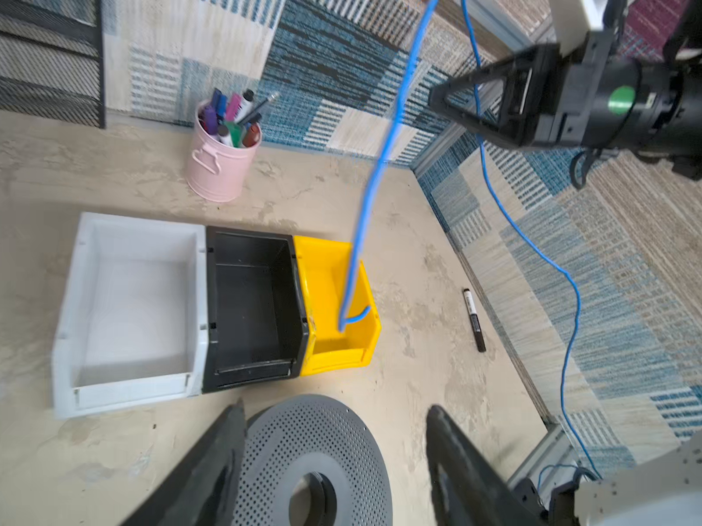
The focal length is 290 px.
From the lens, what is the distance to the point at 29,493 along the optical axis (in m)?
0.248

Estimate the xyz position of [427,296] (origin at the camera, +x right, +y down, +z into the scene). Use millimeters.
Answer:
(170, 69, 677)

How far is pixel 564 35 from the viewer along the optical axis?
0.221 meters

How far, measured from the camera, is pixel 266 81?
53.8 cm

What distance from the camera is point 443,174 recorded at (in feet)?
2.999

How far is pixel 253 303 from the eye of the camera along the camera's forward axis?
1.427 feet

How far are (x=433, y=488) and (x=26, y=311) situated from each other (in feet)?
1.377

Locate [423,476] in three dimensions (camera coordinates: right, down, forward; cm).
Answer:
(11.0, 30.6, 46.8)

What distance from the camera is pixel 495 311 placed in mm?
824

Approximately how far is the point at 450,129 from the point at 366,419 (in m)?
0.751

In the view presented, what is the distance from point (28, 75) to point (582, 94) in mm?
608

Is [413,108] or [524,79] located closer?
[524,79]

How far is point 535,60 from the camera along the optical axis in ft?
0.701

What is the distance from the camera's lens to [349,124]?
709mm

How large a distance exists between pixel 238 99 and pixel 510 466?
0.762m

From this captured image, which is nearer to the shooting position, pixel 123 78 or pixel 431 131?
pixel 123 78

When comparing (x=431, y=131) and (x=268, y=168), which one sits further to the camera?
(x=431, y=131)

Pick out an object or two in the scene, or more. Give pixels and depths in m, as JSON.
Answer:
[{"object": "black marker", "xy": [474, 318], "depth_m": 0.717}, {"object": "grey perforated spool", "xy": [309, 454], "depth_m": 0.326}]
